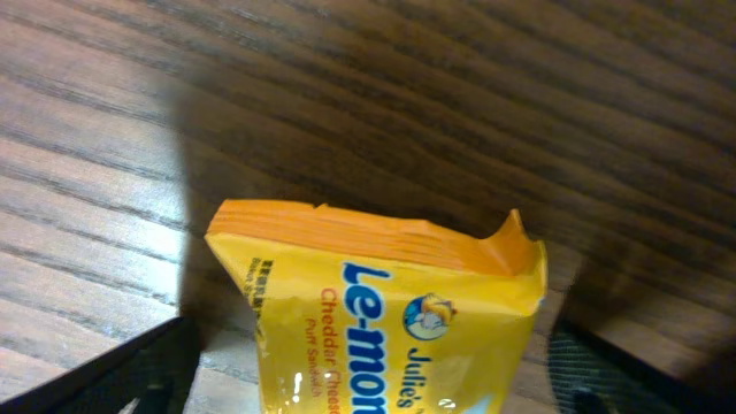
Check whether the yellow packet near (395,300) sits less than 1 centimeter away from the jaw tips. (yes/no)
no

